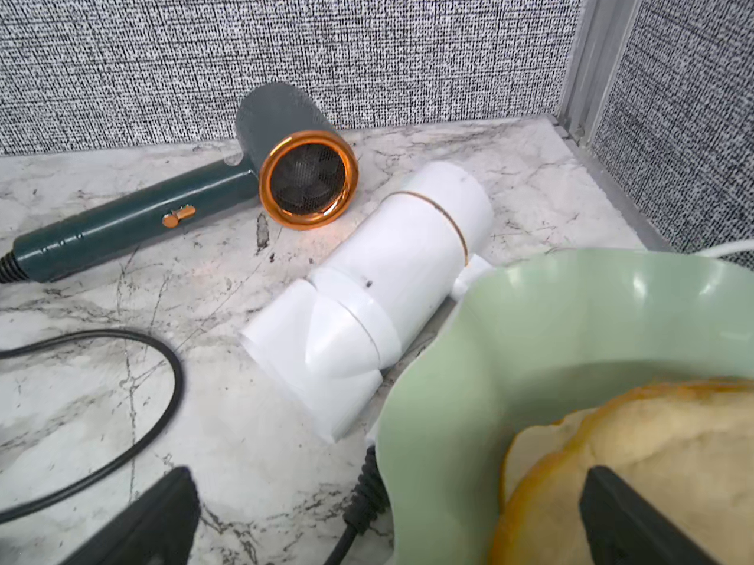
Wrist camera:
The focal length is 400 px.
Give the fingertip-relative position of the green blow dryer, gripper frame.
Answer:
left 7.4 centimeters, up 1.8 centimeters and forward 23.8 centimeters
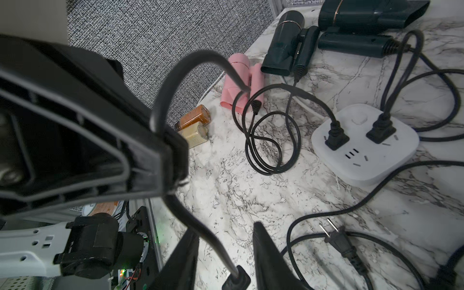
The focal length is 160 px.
Give the fingertip-relative position of the two-prong plug at [337, 239], gripper frame.
Answer:
right 13.6 centimeters, down 10.2 centimeters and forward 6.6 centimeters
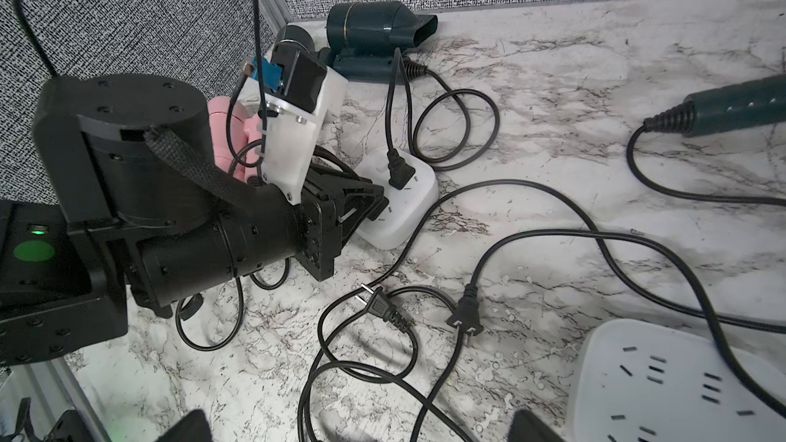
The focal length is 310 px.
Give the fingertip-relative position of the black plug at [402, 170], gripper frame.
Answer:
right 3.9 centimeters, up 1.8 centimeters and forward 26.2 centimeters
